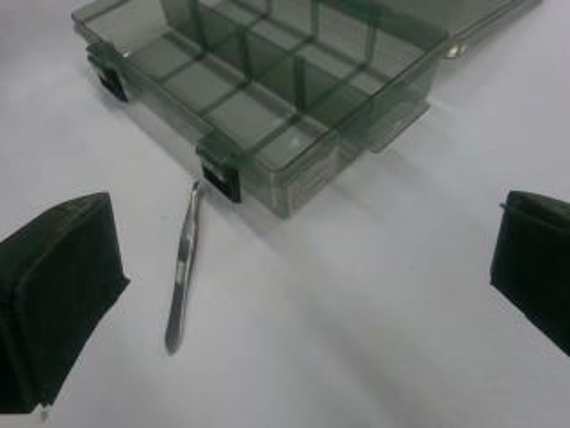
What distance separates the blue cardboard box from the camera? No blue cardboard box visible.
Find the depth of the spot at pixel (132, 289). Roughly 18.5 centimeters.
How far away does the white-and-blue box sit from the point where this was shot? Not in frame.
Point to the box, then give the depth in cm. (275, 81), 23.7 centimeters
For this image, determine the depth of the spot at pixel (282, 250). Roughly 19.1 centimeters.
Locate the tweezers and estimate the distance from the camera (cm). (182, 271), 18.6 centimeters
